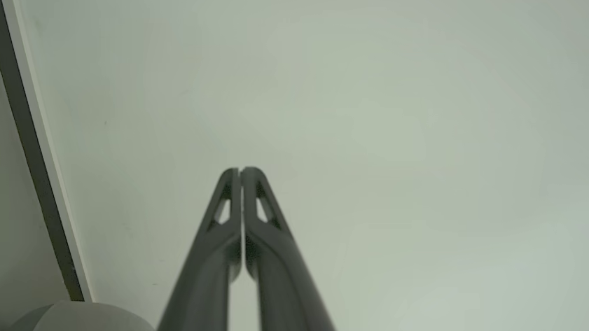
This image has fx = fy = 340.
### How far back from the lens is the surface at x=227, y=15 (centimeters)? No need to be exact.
It's 59 cm away.

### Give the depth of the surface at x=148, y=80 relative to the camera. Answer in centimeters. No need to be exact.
Approximately 62 cm.

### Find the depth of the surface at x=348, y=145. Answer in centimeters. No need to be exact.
Roughly 75 cm.

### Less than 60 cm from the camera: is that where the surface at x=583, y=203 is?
no

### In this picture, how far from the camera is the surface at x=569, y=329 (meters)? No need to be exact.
Around 1.12 m.

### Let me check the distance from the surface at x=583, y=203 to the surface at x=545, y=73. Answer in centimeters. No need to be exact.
It comes to 37 cm.

